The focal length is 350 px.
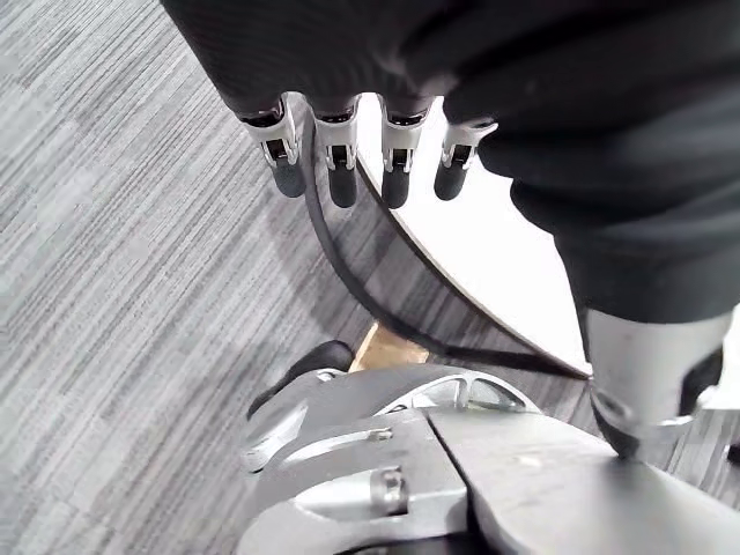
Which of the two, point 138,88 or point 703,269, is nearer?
point 703,269

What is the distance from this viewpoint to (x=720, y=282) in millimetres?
77

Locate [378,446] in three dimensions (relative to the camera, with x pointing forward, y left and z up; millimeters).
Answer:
(115, 0, -52)

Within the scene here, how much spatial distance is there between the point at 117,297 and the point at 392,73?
2.020 ft

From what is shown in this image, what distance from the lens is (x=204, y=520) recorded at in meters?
0.524

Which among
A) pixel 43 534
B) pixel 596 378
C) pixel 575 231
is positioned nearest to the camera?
pixel 575 231

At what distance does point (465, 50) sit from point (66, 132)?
76.0cm

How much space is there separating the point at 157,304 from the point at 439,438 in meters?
0.560

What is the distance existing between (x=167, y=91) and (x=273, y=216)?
282mm

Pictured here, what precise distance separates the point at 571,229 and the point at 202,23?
90 mm

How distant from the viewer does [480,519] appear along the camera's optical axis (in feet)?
0.265

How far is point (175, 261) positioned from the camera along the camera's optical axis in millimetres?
558

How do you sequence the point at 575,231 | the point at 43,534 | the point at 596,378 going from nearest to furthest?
the point at 575,231, the point at 596,378, the point at 43,534

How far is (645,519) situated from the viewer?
0.239ft

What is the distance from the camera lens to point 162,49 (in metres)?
0.605

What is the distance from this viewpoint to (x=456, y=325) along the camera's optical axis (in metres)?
0.595

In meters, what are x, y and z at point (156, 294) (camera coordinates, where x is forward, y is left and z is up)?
(0.547, 0.348, -0.009)

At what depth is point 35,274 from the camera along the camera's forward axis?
533 mm

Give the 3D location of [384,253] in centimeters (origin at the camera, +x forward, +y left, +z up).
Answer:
(58.9, -0.9, 5.8)

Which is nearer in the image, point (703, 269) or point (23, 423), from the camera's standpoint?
point (703, 269)

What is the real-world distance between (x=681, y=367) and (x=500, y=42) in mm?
80

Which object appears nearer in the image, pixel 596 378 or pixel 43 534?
pixel 596 378

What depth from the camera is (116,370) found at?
52.5 centimetres
